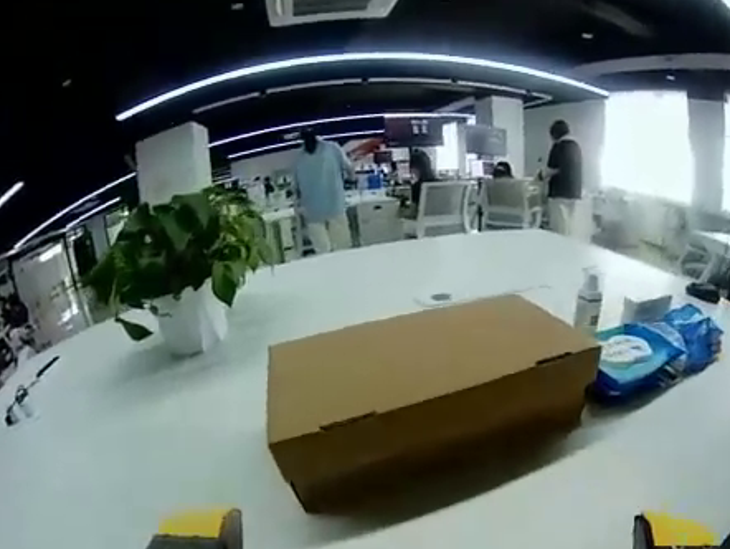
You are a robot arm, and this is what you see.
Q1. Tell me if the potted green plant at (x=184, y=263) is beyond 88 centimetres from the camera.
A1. No.

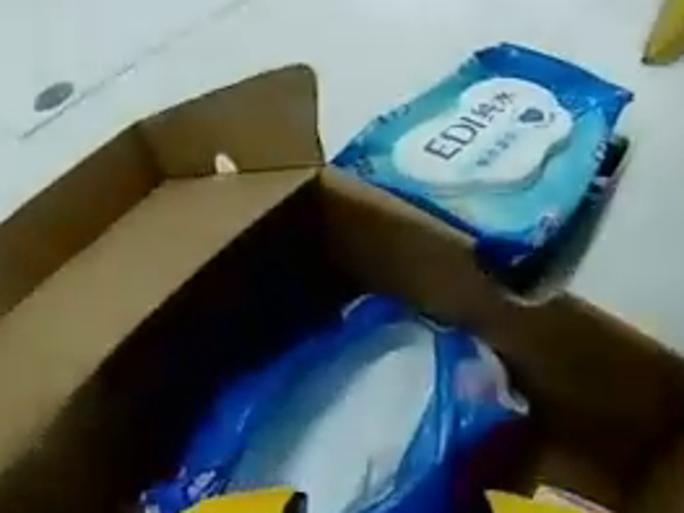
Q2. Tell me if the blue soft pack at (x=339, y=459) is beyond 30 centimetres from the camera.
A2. No.

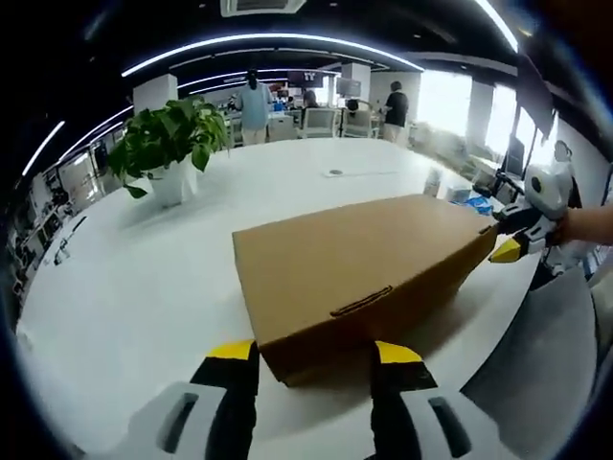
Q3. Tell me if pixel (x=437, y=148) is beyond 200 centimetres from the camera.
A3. Yes.

